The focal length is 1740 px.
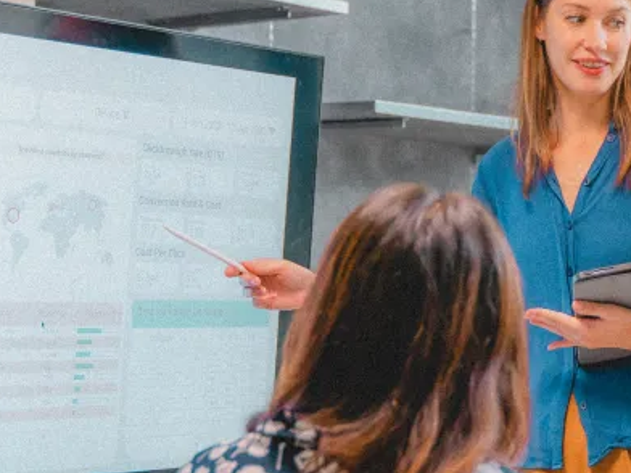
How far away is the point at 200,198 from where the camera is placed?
2.36 metres

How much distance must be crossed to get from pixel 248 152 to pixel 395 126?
2.77 feet

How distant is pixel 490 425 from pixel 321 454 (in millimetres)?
117

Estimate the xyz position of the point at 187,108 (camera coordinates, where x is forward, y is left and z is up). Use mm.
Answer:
(2344, 165, 168)

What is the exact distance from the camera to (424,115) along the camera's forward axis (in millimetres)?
3146

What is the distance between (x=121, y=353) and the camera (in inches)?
89.9

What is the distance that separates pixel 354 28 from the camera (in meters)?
3.58

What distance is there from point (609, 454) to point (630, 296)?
0.94ft

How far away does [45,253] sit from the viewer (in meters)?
2.19

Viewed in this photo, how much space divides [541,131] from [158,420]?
743 millimetres

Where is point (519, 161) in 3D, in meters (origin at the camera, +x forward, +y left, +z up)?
(2.64, -0.31, 0.11)

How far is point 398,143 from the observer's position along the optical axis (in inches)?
144

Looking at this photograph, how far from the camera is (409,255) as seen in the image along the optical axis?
1212 millimetres

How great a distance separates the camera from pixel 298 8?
2.92 meters

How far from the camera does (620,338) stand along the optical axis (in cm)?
238

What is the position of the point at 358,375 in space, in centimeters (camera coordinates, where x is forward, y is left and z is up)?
(122, -3, -10)
